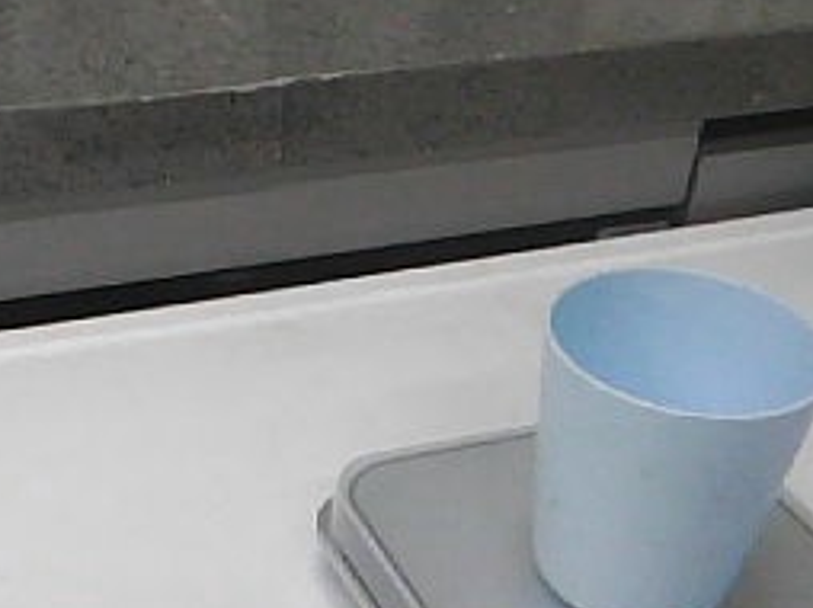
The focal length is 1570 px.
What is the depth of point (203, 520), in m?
0.536
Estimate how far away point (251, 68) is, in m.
0.617
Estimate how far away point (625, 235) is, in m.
0.740
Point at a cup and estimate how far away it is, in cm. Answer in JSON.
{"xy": [686, 379], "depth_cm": 45.7}
